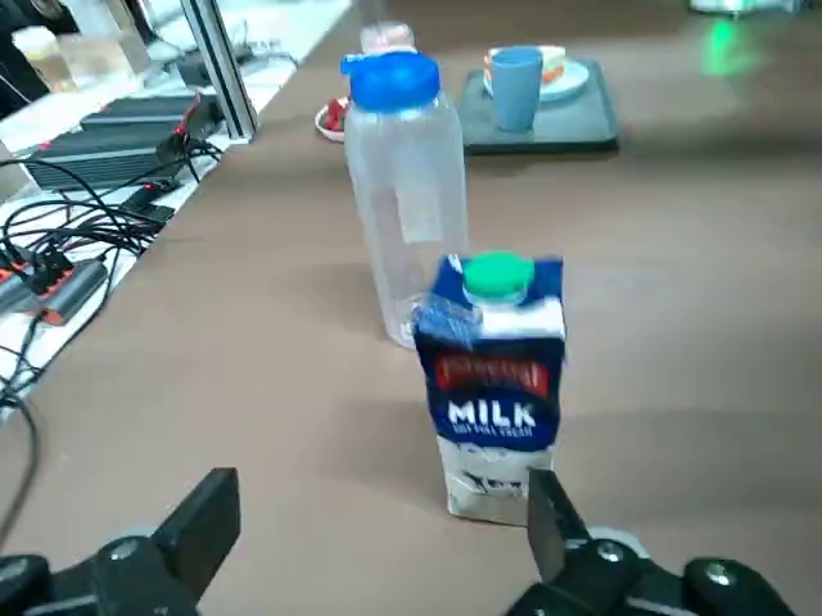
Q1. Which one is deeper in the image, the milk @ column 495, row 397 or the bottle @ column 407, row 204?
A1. bottle

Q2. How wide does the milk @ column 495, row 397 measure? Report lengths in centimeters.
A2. 7.0

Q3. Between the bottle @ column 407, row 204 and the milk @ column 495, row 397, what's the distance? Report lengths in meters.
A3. 0.181

